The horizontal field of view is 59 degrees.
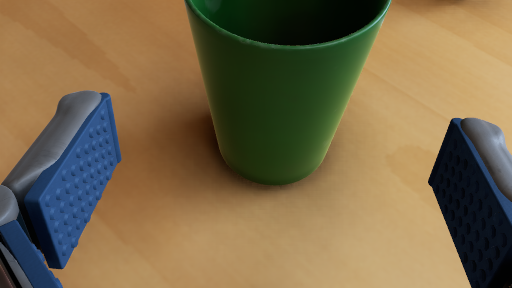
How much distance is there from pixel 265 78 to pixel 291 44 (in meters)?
0.079

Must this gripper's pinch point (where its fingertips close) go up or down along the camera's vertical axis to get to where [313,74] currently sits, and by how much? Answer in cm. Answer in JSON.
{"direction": "up", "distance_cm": 2.1}

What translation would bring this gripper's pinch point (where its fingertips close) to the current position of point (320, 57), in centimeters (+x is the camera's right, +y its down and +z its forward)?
(1.4, -2.5, 0.6)

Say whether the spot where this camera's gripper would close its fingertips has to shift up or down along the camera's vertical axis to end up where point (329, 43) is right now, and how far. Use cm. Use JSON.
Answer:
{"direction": "up", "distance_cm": 2.9}

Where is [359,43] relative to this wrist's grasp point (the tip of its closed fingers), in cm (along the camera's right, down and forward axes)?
(2.7, -3.0, 1.0)

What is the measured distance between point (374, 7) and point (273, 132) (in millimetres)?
60

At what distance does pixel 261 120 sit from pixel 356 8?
2.42 inches

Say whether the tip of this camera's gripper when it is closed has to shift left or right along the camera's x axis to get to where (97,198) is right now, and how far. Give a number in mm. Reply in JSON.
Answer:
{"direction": "left", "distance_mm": 50}

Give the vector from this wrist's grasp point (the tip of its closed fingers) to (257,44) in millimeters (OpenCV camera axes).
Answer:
(-6, -28, 1)

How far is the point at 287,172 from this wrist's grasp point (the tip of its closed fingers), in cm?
7.7

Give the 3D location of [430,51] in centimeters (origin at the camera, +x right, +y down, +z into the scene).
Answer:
(10.8, -5.7, 28.0)

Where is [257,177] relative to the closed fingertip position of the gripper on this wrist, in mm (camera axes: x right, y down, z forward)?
(-5, 18, 81)

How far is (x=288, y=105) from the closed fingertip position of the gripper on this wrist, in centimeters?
2.9

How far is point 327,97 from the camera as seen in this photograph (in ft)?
0.540

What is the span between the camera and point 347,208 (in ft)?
0.716

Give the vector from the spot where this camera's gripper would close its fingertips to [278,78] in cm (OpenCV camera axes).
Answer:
(0.1, -1.9, 1.3)

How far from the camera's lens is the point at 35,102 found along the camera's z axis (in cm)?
25.2

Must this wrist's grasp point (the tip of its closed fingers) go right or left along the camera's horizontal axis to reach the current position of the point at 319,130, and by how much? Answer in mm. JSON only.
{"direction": "right", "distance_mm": 20}

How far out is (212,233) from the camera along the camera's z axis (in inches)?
8.25

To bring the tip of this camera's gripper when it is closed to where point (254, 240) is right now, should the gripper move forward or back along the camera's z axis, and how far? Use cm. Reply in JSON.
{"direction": "forward", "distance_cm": 7.2}
